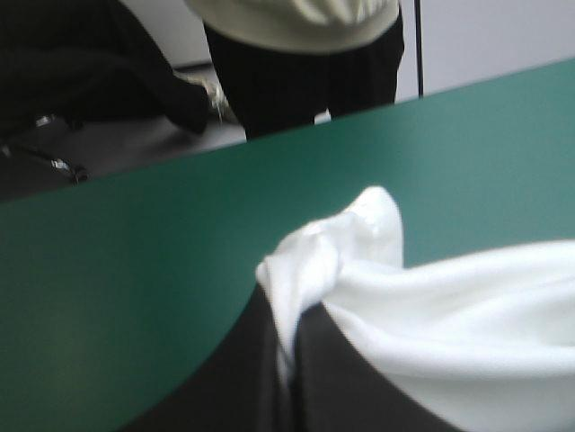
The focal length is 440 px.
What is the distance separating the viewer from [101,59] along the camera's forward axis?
1316 mm

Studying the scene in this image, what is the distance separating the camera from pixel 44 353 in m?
0.44

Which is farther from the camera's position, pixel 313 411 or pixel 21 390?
pixel 21 390

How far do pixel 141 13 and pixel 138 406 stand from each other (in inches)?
63.88

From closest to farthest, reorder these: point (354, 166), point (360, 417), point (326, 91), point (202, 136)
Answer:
point (360, 417)
point (354, 166)
point (326, 91)
point (202, 136)

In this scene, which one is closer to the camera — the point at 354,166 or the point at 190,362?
the point at 190,362

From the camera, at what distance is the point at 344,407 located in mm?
64

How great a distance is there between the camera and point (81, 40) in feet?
4.60

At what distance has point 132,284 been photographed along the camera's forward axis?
0.48 metres

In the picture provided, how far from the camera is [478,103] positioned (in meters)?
0.60

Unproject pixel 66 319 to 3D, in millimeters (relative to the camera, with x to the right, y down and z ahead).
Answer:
(-225, 129, 463)

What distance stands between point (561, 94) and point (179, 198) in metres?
0.52

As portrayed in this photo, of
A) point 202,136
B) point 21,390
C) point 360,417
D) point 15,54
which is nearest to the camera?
point 360,417

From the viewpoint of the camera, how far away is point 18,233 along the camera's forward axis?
532 millimetres

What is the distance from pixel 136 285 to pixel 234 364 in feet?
1.43

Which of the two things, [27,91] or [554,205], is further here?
[27,91]

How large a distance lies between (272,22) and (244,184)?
26.2 cm

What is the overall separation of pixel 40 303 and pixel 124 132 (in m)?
1.32

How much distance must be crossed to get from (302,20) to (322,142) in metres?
0.20

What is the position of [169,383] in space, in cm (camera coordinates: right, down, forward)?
(-10.7, 17.7, 41.7)

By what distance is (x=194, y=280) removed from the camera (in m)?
0.48

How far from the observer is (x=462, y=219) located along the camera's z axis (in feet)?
1.64

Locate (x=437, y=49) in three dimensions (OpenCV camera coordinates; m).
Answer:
(0.571, -0.536, 1.669)
